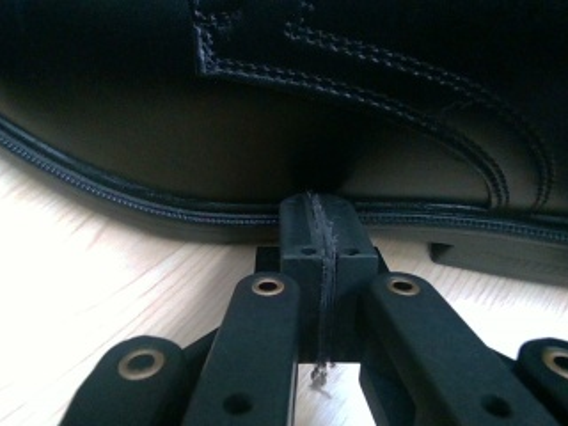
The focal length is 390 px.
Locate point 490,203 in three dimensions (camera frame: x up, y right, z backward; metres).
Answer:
(0.002, 0.052, -0.098)

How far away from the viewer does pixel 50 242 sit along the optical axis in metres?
0.121

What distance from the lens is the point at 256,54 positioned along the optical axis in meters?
0.093

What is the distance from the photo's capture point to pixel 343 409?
0.104 metres

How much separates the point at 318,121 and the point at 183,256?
0.053 m

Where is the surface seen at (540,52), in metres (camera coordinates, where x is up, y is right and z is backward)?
(0.037, 0.059, -0.089)

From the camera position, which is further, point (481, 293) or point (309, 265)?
point (481, 293)

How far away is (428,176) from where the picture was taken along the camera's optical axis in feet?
0.316

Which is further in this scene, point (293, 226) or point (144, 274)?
point (144, 274)

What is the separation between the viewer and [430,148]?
0.308 feet

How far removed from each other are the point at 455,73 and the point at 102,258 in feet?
0.374

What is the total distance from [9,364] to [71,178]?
55mm

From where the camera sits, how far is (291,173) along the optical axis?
0.320 ft

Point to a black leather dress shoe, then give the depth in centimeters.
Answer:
(398, 98), 9.8 centimeters

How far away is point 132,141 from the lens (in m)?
0.106

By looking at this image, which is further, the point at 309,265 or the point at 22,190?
the point at 22,190

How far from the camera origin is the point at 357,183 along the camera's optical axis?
0.325ft

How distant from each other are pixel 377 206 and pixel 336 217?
0.019 m
